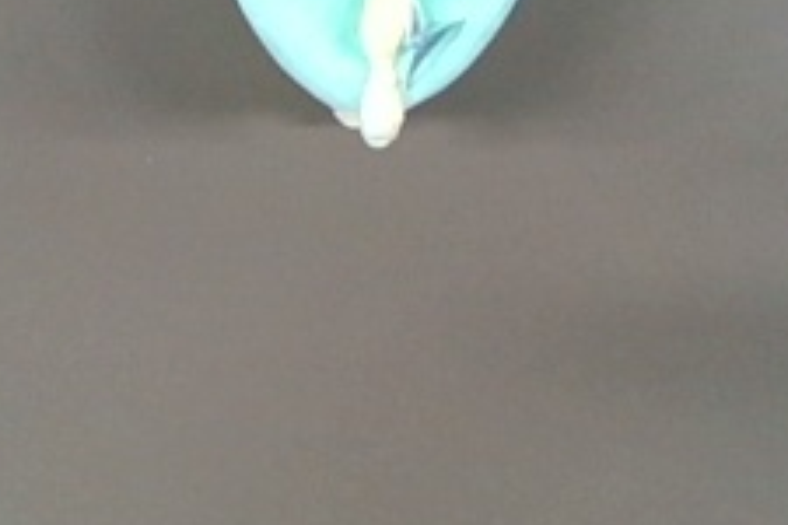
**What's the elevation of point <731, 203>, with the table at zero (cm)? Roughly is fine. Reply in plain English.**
It's 0 cm up.

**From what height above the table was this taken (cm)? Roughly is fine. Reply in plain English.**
The camera is at 57 cm.

